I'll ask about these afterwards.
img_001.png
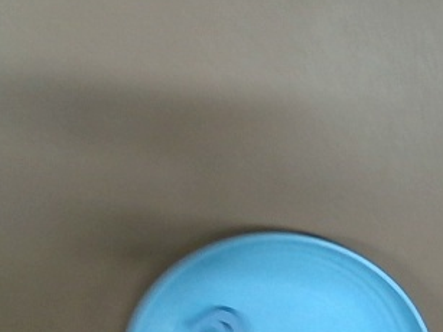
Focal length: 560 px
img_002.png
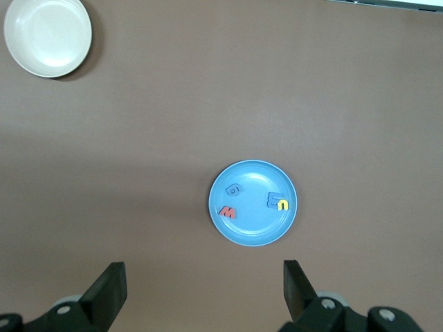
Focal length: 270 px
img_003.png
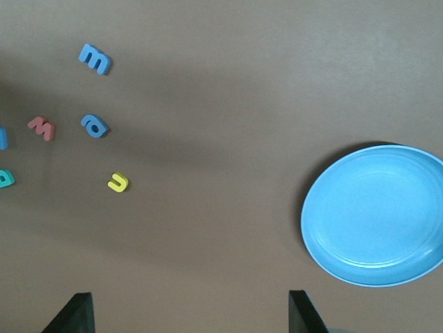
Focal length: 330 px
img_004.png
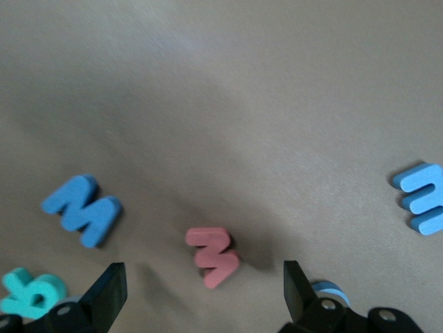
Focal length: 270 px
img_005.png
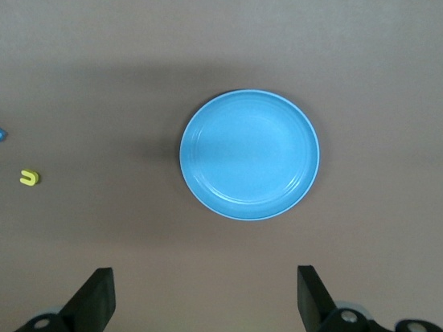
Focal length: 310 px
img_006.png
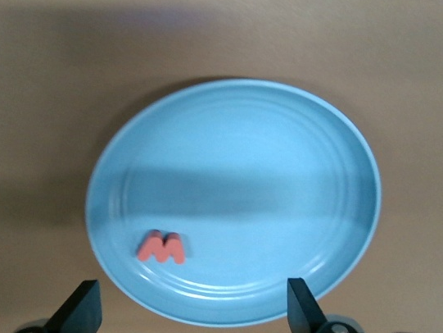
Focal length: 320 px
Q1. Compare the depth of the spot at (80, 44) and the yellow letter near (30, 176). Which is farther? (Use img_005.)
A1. yellow letter near (30, 176)

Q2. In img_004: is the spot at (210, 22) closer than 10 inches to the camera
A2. yes

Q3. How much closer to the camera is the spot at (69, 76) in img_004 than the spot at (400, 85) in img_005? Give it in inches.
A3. 10.0

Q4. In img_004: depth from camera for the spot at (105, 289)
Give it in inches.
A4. 4.9

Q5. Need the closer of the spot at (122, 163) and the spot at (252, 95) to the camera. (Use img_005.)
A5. spot at (252, 95)

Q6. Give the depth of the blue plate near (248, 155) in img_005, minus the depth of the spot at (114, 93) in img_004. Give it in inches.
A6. 11.9

